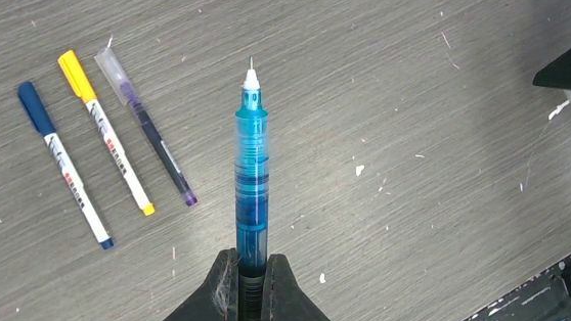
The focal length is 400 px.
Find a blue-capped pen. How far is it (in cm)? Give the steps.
Pixel: (29, 96)
Edges: (22, 84), (106, 248)
Span in pixels = √((106 - 22)² + (248 - 84)²) = 184 px
Actual span ≈ 14.0 cm
Distance from the camera = focal length · actual span / span in pixels = 400 · 14.0 / 184 = 30.4 cm
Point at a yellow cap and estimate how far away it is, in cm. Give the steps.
Pixel: (70, 63)
Edges: (64, 53), (88, 101)
Span in pixels = √((88 - 64)² + (101 - 53)²) = 54 px
Actual span ≈ 3.9 cm
Distance from the camera = focal length · actual span / span in pixels = 400 · 3.9 / 54 = 28.9 cm
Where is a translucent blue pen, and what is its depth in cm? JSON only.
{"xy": [251, 137], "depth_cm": 11.0}
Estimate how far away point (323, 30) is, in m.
0.356
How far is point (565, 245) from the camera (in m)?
0.431
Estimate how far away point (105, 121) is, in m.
0.315
